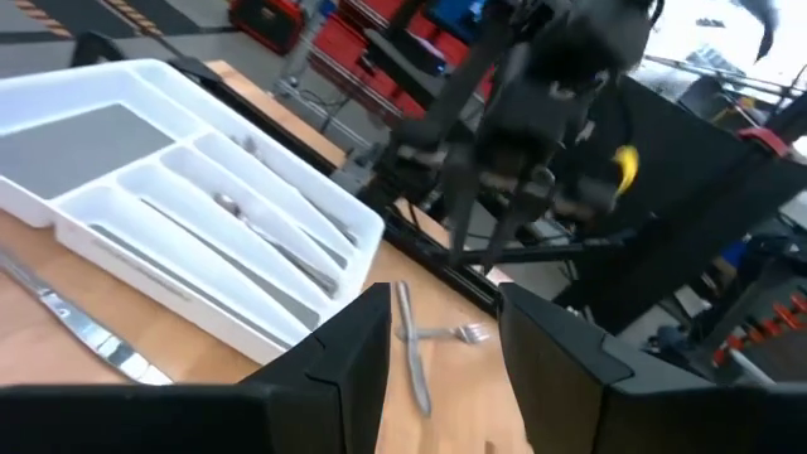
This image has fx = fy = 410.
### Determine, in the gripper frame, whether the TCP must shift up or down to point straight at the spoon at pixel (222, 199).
Down.

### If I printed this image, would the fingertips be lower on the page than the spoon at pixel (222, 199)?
Yep.

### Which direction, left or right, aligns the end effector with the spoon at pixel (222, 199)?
Left.

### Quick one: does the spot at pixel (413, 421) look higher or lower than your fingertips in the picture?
Lower.

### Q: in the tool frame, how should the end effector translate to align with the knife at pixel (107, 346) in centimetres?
24.2 cm to the left; 13.5 cm down.

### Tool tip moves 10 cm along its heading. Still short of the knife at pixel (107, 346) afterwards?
Yep.

